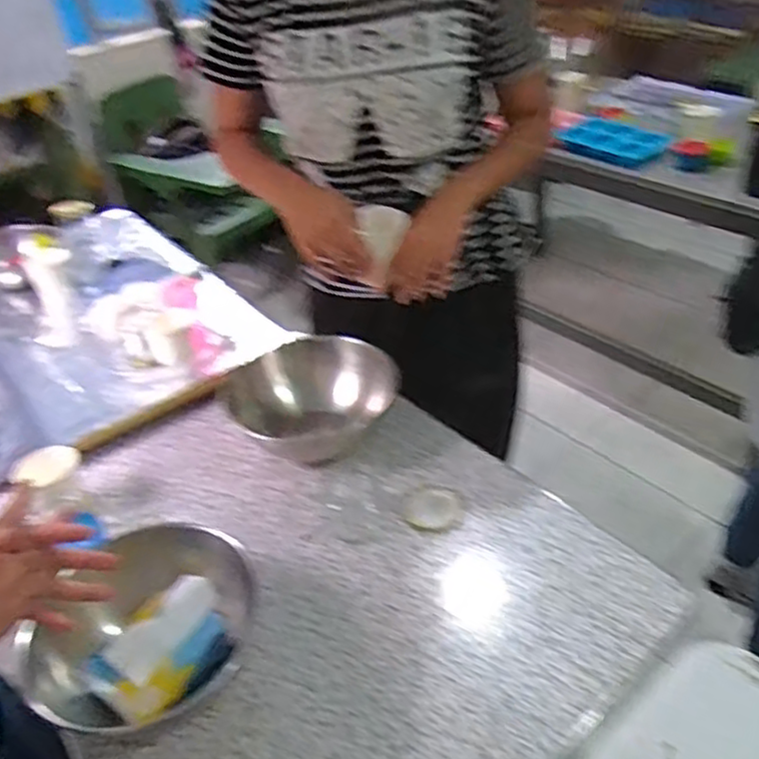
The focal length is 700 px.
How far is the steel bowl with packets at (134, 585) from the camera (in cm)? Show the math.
Edges: (17, 630), (249, 630)
Real size: about 24.0 cm
Apparent size = 249 - 17 = 232 px
Depth = focal length * real size / apparent size = 700 * 24.0 / 232 = 72.4 cm
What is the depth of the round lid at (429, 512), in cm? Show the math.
Edges: (403, 511), (463, 511)
Real size: about 7.8 cm
Apparent size = 463 - 403 = 60 px
Depth = focal length * real size / apparent size = 700 * 7.8 / 60 = 91.0 cm
